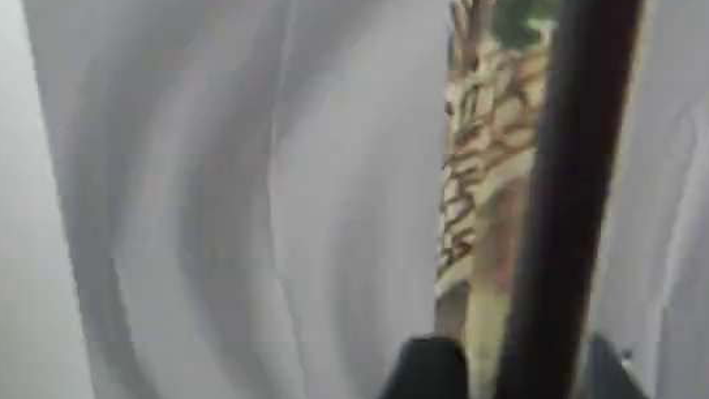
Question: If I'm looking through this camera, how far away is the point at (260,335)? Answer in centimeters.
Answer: The point at (260,335) has a depth from the camera of 156.0 cm.

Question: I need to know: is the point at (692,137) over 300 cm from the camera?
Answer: No

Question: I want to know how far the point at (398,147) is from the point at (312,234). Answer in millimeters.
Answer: The distance separating the point at (398,147) and the point at (312,234) is roughly 164 mm.

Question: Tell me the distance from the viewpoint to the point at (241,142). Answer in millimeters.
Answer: The depth of the point at (241,142) is 1397 mm.

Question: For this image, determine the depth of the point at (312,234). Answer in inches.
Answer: Relative to the camera, the point at (312,234) sits at a depth of 57.8 in.

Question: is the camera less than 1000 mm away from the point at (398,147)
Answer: No

